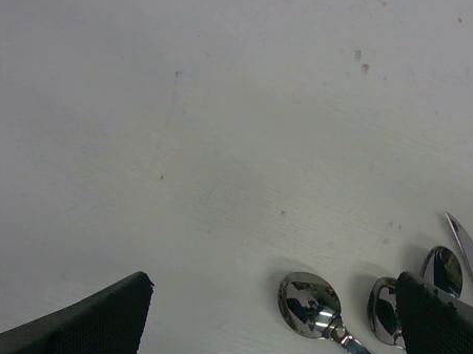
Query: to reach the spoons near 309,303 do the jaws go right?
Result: Yes.
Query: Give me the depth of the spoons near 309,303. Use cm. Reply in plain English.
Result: The spoons near 309,303 is at a depth of 27.8 centimetres.
